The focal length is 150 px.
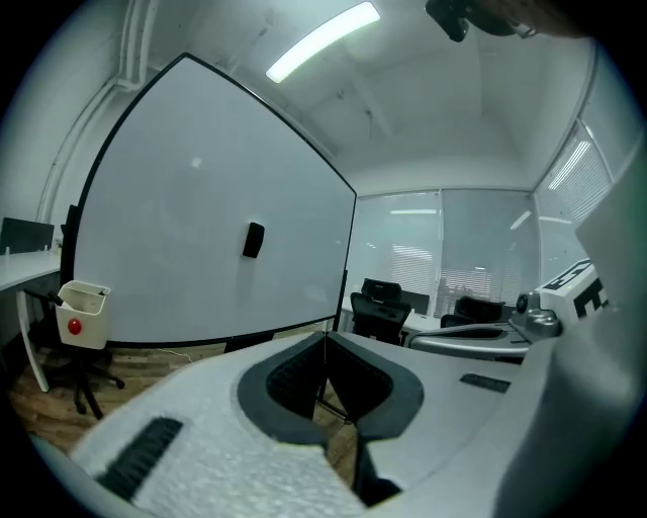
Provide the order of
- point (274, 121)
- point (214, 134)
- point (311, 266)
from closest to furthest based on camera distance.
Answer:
point (214, 134)
point (274, 121)
point (311, 266)

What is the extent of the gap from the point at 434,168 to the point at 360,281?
5.940ft

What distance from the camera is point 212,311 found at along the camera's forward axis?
36.9cm

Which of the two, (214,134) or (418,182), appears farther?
(418,182)

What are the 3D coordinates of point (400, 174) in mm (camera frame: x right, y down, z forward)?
(1065, -1158, 1833)

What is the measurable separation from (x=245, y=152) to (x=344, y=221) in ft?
2.122

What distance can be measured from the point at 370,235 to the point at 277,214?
1.701 meters

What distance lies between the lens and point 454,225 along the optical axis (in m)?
1.396

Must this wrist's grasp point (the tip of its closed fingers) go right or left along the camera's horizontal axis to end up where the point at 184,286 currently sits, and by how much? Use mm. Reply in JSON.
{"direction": "left", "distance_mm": 366}

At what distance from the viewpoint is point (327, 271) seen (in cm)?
81.2

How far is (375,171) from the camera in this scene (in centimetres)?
208.0

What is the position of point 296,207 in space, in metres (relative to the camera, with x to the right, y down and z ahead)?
(-0.112, -0.205, 0.601)

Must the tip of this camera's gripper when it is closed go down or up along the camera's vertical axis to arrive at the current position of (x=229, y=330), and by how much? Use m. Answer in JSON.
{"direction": "down", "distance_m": 0.175}

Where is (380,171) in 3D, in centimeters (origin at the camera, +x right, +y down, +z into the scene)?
(84.6, -129.5, 202.9)

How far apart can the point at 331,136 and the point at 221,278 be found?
2975 millimetres

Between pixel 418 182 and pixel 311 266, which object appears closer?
pixel 311 266

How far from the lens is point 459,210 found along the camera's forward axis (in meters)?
1.362

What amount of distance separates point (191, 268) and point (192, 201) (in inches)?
6.79

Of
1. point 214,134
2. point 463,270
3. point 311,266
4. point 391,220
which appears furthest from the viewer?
point 391,220

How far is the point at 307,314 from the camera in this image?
71.5 cm

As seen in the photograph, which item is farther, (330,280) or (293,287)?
(330,280)

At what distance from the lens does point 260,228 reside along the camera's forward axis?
0.454 meters

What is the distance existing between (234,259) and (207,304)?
15.0cm

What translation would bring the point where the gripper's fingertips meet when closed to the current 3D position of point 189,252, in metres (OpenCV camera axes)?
(-0.351, -0.067, 0.206)

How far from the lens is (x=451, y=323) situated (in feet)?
2.637

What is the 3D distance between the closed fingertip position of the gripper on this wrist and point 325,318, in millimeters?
784

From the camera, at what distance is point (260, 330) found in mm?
500
